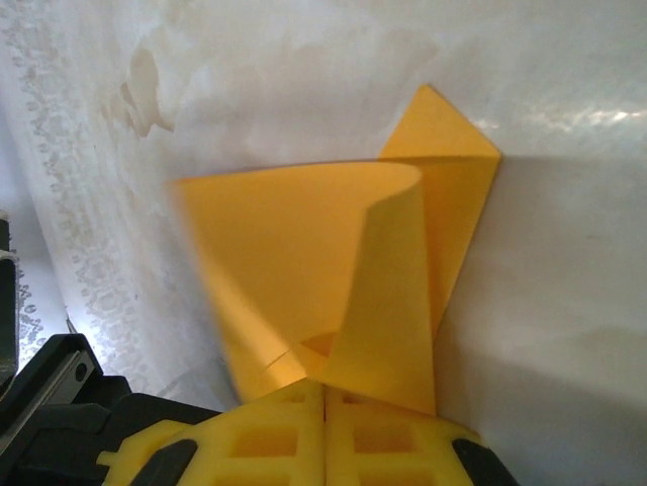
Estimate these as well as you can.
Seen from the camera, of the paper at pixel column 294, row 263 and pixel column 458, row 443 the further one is the paper at pixel column 294, row 263.
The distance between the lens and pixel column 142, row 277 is 0.20 m.
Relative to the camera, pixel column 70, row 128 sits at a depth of 0.24 m.
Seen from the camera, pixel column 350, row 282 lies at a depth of 0.08 m.
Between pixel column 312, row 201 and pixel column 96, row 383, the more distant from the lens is pixel column 96, row 383.
